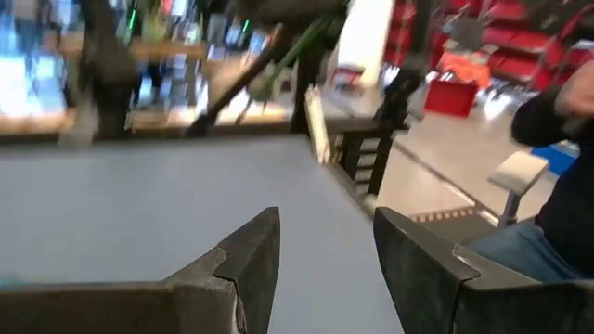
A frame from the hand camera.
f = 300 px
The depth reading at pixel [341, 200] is 45.0 cm.
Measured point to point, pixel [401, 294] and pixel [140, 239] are 33.7 cm apart.
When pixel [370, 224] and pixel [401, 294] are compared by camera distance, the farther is pixel [370, 224].
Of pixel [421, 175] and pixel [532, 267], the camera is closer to pixel [532, 267].
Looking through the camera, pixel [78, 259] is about 31.1 cm away.
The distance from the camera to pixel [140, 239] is 34.3 cm.
